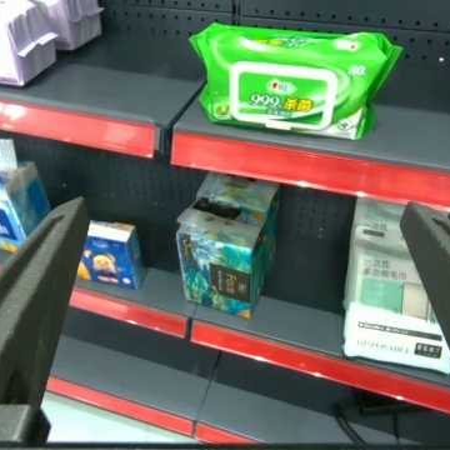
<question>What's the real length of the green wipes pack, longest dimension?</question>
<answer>0.18 meters</answer>
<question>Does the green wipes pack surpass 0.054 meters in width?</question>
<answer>yes</answer>
